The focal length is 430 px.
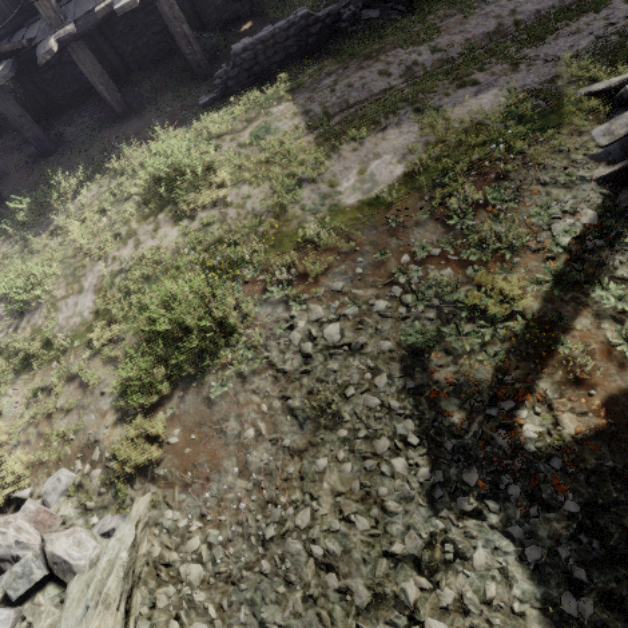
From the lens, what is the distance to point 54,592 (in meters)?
4.79

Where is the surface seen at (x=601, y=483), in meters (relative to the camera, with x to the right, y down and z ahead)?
(2.61, 1.54, 4.11)

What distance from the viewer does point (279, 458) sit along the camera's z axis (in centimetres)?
505

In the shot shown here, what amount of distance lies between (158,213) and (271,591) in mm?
6564

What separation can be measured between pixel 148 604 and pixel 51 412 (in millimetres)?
3336

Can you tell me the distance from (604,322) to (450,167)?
3.02 m

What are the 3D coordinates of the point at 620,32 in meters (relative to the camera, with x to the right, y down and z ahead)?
(4.49, -4.15, 6.53)

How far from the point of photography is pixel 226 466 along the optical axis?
5185mm

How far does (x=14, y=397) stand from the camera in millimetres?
6833

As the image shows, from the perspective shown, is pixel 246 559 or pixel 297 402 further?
pixel 297 402

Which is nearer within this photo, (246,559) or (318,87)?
(246,559)

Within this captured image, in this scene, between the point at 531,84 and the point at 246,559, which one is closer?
the point at 246,559

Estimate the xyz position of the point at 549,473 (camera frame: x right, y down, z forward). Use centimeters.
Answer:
(223, 151, 426)

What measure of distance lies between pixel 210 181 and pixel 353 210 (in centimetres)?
297

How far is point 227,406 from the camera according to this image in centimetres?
560

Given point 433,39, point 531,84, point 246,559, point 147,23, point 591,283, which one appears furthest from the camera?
point 147,23

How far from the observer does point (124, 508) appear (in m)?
5.29

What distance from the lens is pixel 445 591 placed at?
13.2ft

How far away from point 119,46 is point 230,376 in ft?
35.5

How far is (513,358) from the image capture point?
16.0ft

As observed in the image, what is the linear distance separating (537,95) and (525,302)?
359 cm

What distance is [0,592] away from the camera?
16.0 feet

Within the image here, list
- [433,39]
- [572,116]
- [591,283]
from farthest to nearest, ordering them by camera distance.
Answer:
[433,39], [572,116], [591,283]
